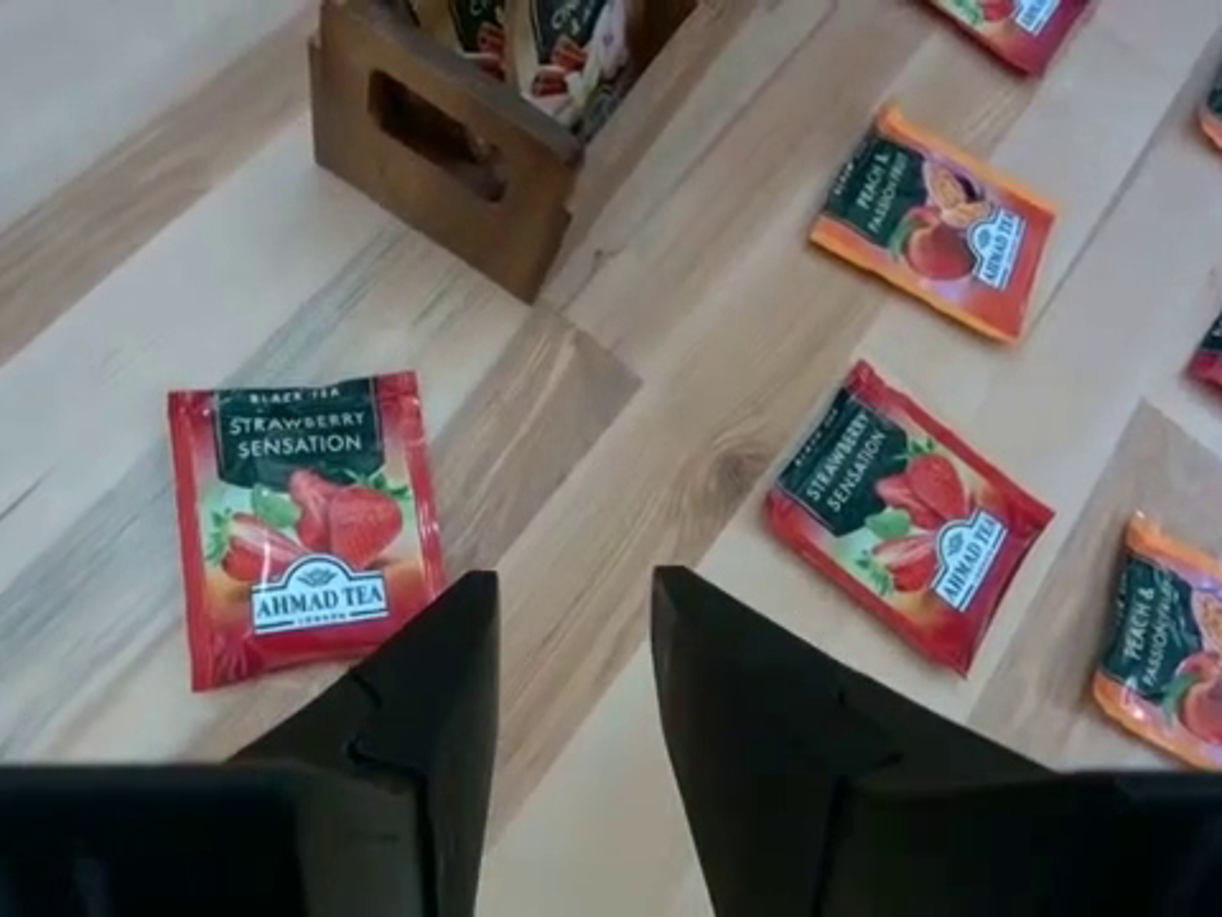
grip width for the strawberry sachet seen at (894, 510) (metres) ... 0.072
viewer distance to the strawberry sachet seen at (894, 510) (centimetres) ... 24.0
